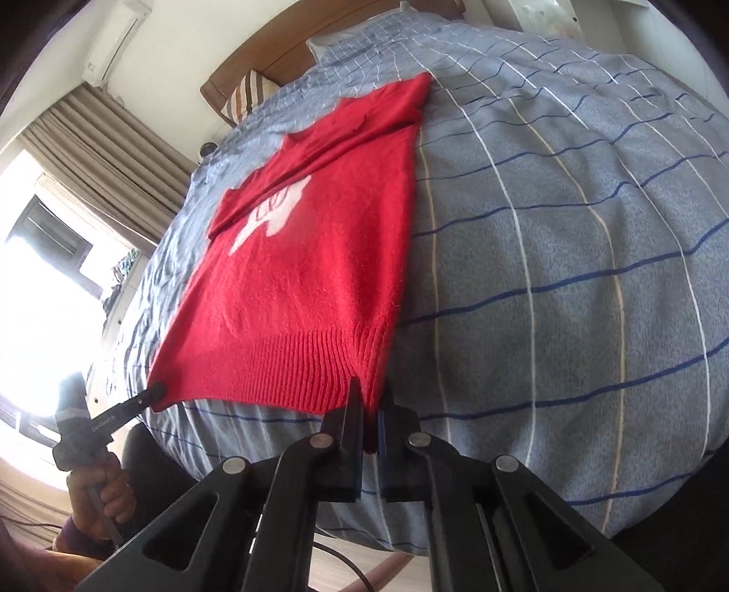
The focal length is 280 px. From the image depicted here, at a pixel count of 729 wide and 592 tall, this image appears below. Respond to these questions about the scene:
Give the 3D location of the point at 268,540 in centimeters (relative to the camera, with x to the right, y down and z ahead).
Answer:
(-2.1, 4.8, 4.2)

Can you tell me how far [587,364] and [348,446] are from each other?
0.10 meters

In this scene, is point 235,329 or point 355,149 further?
point 355,149

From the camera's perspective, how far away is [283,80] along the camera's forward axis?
1277 millimetres

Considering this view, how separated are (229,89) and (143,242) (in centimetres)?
128.1

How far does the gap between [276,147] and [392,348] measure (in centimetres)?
58.3

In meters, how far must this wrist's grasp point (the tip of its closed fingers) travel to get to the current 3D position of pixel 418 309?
0.05

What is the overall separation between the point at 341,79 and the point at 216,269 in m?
0.81

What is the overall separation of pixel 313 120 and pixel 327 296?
468mm

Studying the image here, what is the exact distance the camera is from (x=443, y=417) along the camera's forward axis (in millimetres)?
123

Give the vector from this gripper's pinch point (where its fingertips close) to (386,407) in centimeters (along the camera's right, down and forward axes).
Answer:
(0.5, -0.2, -3.2)

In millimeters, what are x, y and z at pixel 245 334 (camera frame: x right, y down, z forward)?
(-96, 17, 206)

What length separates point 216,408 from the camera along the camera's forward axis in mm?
227

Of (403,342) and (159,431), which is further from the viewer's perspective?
(159,431)

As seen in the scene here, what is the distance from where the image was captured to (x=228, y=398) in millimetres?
199

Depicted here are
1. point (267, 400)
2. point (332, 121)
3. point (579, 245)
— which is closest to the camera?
point (579, 245)

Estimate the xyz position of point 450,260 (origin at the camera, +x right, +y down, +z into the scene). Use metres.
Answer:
(0.042, -0.027, 0.140)

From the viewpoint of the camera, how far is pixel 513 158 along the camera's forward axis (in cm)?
14.8

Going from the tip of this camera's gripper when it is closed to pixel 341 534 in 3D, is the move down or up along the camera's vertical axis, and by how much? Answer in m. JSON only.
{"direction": "down", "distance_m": 0.135}

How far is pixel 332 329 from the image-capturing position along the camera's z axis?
15.7 cm

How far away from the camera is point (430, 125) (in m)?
0.22

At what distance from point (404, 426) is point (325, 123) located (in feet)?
1.53

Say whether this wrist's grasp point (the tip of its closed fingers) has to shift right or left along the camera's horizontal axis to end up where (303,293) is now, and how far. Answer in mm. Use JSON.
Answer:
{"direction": "left", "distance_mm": 44}

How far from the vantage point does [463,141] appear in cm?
17.7

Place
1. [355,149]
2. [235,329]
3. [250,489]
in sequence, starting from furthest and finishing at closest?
1. [355,149]
2. [235,329]
3. [250,489]

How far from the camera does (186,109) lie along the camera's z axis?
4.684 ft

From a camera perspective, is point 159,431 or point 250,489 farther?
point 159,431
